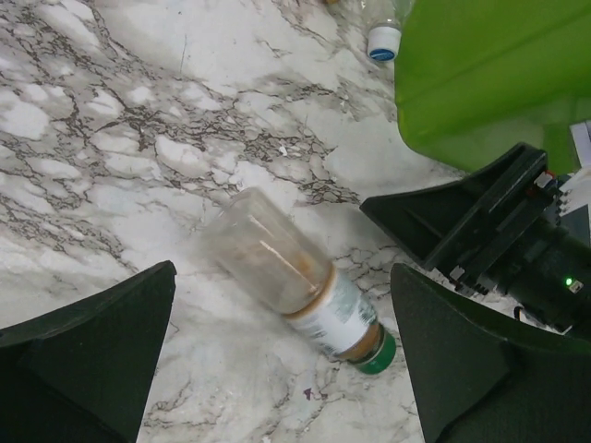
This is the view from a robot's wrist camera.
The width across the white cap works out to 2.9 cm.
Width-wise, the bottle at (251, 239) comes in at 5.0 cm.
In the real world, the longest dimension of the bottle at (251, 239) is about 17.1 cm.
